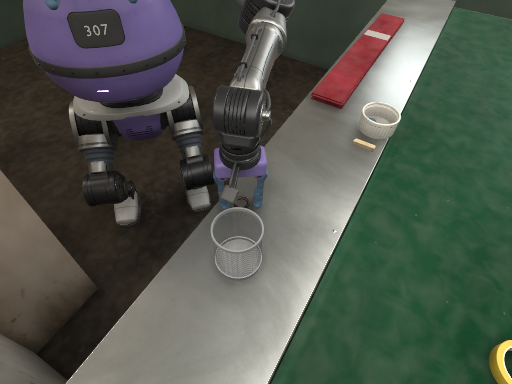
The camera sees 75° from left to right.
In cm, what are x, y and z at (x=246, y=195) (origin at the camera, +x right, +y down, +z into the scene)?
(-1.9, 0.7, 67.9)

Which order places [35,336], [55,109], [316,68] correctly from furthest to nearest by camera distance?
[316,68] > [55,109] > [35,336]

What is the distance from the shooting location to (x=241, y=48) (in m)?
2.61

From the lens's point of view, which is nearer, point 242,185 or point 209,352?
point 209,352

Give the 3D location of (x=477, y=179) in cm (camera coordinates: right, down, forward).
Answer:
(48.2, -2.7, 72.5)

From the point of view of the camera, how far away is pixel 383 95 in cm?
91.6

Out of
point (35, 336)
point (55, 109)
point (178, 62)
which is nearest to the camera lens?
point (178, 62)

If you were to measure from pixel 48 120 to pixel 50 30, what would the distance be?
143.0cm

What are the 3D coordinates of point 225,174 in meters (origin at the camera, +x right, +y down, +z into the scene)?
(-0.051, -0.029, 0.557)

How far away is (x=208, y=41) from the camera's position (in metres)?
2.67

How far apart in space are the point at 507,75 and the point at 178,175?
1399 mm

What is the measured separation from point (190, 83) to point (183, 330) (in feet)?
6.71

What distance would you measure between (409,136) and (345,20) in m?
1.67

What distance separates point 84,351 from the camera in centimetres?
118.6

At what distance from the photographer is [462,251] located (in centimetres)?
60.9

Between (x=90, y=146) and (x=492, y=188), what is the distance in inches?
47.38

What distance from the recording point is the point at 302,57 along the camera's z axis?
8.134 ft

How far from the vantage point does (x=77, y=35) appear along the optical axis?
790mm

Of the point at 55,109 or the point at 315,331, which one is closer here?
the point at 315,331

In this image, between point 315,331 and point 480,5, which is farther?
point 480,5

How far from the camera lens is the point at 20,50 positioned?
2524 millimetres

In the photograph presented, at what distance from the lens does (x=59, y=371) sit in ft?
3.75

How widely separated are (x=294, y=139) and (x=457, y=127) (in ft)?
1.38
